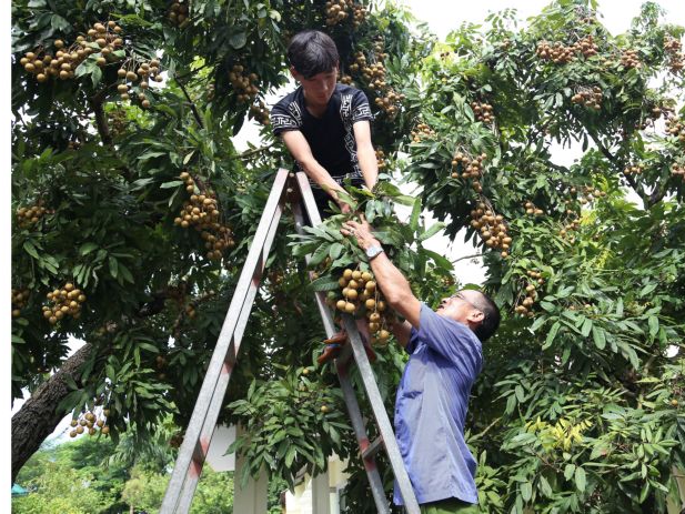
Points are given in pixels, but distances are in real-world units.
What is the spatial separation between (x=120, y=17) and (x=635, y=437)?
3.32 meters

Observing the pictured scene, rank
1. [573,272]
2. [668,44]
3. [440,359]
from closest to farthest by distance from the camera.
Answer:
[440,359]
[573,272]
[668,44]

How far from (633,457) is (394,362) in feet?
4.00

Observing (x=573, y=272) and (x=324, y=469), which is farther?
(x=573, y=272)

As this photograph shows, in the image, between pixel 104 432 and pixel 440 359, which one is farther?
pixel 104 432

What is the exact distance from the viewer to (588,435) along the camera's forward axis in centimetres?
394

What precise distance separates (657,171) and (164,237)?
129 inches

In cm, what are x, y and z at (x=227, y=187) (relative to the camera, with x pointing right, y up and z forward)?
(-64, 39, 415)

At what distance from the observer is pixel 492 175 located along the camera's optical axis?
4.74 metres

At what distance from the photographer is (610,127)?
18.3 feet

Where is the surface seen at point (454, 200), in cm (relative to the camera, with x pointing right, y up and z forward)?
(67, 34, 451)

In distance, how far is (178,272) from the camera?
465cm

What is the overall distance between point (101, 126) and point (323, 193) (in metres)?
1.80

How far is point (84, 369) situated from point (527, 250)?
2.64 meters

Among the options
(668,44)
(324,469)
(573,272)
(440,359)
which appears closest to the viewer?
(440,359)

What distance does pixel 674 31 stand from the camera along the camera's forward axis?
6.02 m

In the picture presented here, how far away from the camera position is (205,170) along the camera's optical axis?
404 centimetres

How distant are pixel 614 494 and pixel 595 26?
11.4 feet

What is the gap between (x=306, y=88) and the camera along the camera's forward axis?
3.33m

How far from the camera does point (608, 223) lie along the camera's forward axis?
5750 millimetres

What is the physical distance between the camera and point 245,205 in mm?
4049

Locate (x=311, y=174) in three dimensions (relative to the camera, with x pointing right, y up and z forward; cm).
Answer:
(-12, 33, 300)

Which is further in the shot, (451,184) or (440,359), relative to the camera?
(451,184)
